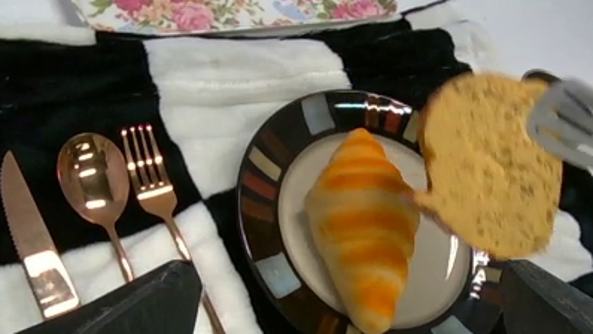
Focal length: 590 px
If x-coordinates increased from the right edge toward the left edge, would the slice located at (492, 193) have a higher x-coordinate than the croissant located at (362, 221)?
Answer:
No.
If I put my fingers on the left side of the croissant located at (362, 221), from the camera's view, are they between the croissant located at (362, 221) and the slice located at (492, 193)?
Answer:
No.
